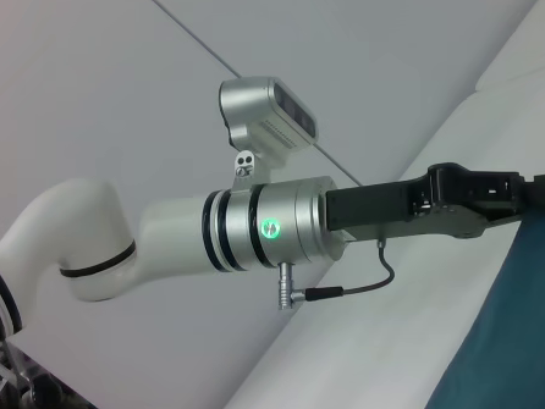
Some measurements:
Which of these is closer to the viewer: the spot at column 23, row 308 or the spot at column 477, row 6?
=> The spot at column 23, row 308.
Report the point-to-point distance between the spot at column 23, row 308 and the spot at column 82, row 39. Measure in centimetres.
=> Approx. 44.7 centimetres.
Determine whether the spot at column 411, row 372 or the spot at column 82, row 39 is closer to the camera.
=> The spot at column 411, row 372.
How far away does the spot at column 150, row 22 sit from the point where this was shot (centimetres)?
=> Approx. 89.0 centimetres.
